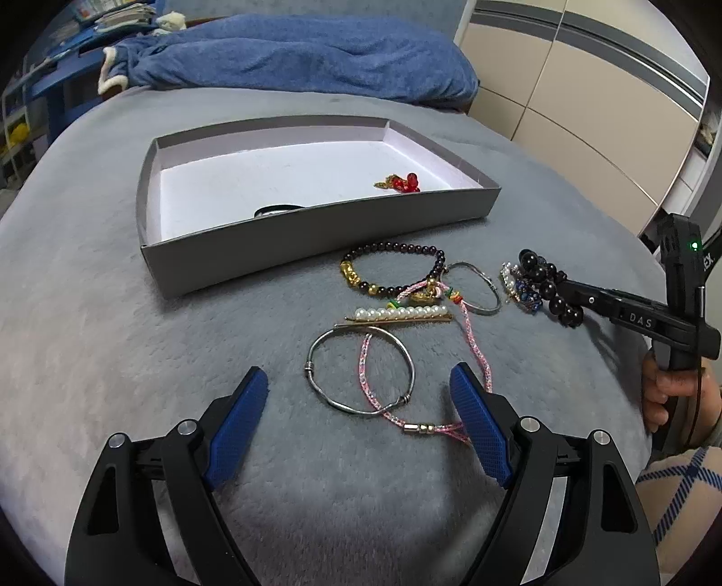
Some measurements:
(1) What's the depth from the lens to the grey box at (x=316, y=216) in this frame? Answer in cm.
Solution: Maybe 13.7 cm.
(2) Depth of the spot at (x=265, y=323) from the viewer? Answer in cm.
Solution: The spot at (x=265, y=323) sits about 12.8 cm away.
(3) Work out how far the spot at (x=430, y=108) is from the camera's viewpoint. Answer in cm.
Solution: 80.6 cm, roughly.
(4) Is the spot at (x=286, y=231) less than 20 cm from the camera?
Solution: Yep
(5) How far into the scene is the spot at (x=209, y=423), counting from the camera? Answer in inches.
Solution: Estimated at 2.8 in.
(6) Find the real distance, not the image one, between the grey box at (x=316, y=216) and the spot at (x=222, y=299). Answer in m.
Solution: I'd say 0.065 m.
